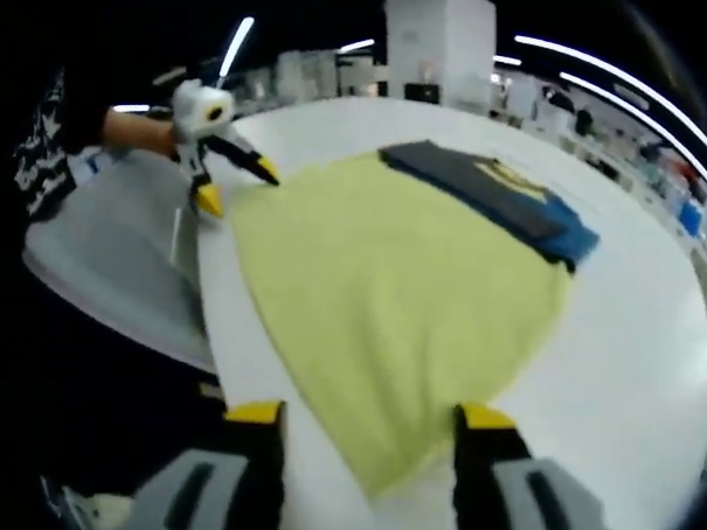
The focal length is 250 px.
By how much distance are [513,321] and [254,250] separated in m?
0.230

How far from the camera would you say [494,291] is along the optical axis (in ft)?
0.544

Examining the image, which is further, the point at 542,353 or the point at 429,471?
the point at 542,353

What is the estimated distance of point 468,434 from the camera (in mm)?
71

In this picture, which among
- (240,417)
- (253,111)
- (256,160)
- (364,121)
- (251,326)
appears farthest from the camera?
(253,111)

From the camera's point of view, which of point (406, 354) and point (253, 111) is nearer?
point (406, 354)

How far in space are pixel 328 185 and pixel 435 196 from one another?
136mm

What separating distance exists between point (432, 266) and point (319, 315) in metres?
0.096

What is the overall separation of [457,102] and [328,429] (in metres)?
3.093

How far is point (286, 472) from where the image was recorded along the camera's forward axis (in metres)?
0.090

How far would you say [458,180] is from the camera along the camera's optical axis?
301 mm

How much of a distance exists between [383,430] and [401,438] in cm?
1.0

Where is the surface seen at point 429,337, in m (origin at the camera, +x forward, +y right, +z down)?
(0.144, 0.047, 0.045)

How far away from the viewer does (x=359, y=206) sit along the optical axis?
10.42 inches

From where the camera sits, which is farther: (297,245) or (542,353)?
(297,245)

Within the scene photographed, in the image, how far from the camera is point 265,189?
1.075 ft

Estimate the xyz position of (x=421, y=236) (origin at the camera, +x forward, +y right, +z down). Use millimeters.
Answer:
(219, 62, -27)

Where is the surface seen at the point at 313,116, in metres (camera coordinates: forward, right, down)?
(0.874, -0.168, -0.619)

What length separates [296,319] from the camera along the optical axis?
0.162m

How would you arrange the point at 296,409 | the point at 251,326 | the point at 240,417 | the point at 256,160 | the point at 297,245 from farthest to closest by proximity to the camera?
the point at 256,160 > the point at 297,245 > the point at 251,326 > the point at 296,409 > the point at 240,417

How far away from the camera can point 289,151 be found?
47.2 cm

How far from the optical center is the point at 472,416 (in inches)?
3.27

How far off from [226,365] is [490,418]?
6.15 inches
